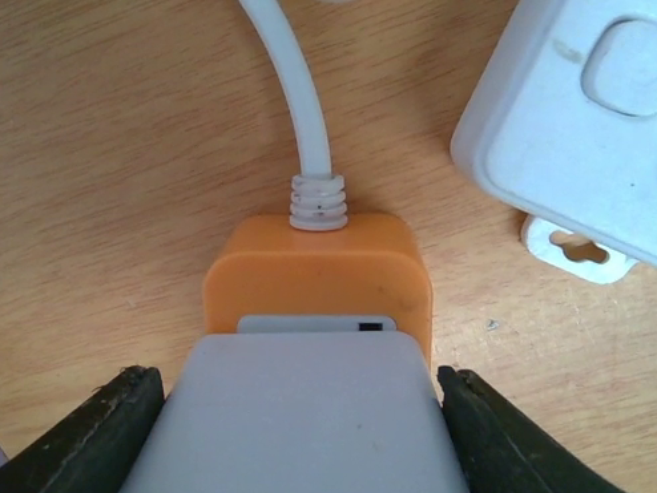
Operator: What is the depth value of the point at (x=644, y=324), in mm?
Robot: 141 mm.
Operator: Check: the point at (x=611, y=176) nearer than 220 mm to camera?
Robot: Yes.
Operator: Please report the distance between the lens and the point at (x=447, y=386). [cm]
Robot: 8.9 cm.
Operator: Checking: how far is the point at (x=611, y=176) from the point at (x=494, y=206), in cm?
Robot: 3.5 cm.
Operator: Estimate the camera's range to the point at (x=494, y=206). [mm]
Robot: 133 mm.
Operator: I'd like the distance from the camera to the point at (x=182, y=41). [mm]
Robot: 124 mm.
